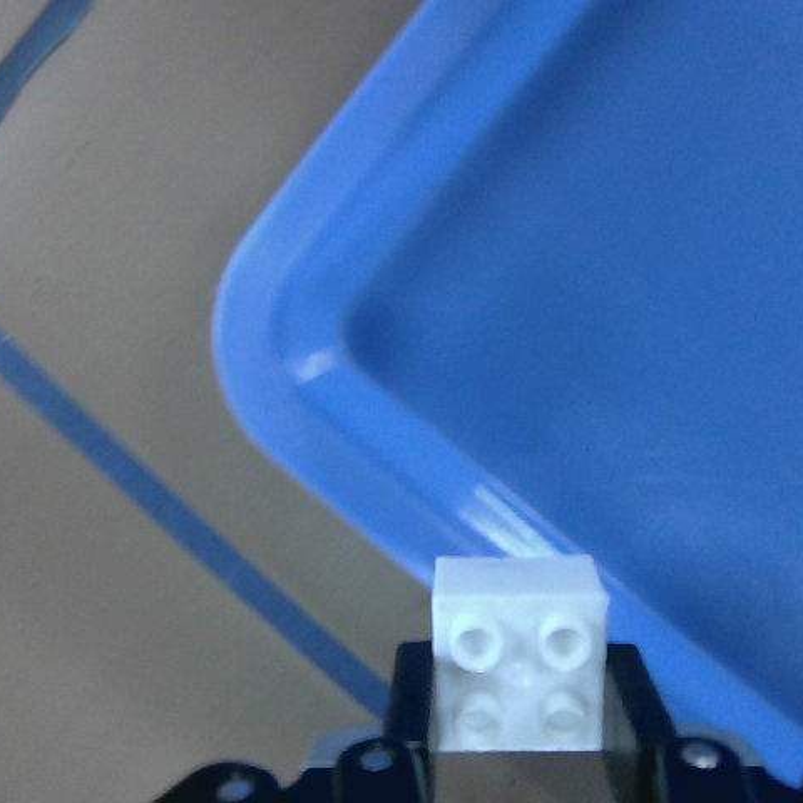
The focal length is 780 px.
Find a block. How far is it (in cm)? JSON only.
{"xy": [517, 619], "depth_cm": 14.0}
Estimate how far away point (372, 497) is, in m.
0.19
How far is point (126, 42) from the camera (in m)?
0.21
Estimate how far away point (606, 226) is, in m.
0.21
